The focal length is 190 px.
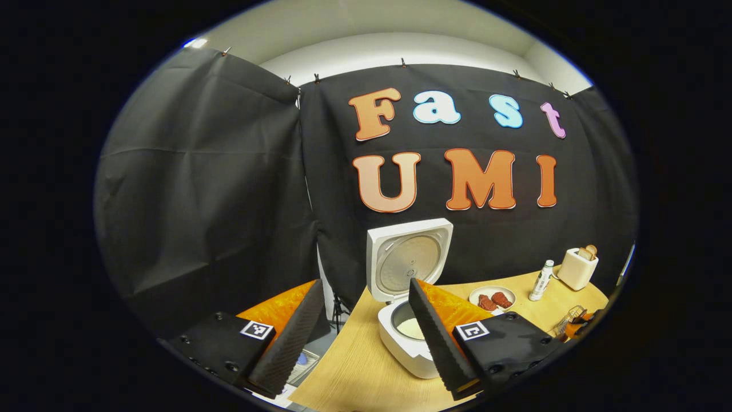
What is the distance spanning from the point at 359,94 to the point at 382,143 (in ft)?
1.22

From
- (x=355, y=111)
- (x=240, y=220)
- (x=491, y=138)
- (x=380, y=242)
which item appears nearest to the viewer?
(x=380, y=242)

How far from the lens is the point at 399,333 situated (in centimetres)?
30.2

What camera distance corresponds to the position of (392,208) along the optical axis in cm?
81.3

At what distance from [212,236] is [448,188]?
3.037 feet

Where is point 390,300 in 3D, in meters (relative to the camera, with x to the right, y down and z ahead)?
(0.069, 0.277, 0.416)

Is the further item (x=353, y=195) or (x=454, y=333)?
(x=353, y=195)

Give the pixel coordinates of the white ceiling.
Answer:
(397,15)

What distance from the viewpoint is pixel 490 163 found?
2.138 ft

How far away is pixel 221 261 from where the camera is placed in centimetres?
45.0

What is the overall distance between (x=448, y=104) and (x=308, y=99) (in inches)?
29.97

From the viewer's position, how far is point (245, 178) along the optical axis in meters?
0.58

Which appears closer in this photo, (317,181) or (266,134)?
(266,134)

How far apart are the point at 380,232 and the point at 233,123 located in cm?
71.6

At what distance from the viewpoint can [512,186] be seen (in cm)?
62.6

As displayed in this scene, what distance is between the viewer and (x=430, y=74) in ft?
2.23

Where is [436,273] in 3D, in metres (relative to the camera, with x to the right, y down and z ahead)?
(0.189, 0.201, 0.424)

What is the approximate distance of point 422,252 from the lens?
0.41 meters
